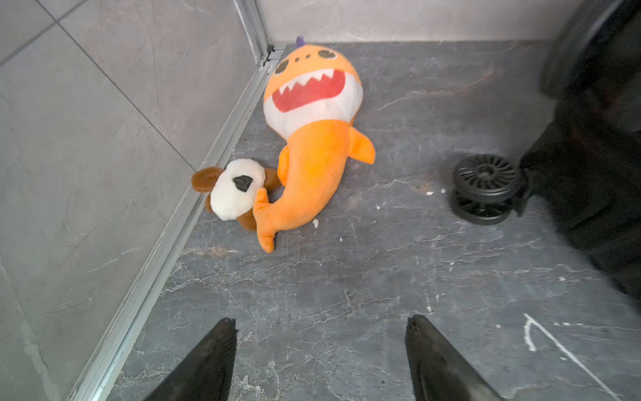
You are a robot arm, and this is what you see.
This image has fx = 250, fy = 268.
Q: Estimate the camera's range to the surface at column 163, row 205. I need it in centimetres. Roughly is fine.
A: approx. 35cm
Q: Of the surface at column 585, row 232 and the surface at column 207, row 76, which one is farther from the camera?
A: the surface at column 207, row 76
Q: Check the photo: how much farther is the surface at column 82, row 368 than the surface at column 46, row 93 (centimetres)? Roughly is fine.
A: approx. 6cm
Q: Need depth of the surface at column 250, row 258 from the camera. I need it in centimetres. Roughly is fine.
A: approx. 27cm
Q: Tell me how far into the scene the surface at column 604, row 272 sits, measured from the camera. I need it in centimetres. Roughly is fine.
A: approx. 21cm
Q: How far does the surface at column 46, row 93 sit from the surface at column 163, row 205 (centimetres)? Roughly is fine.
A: approx. 17cm
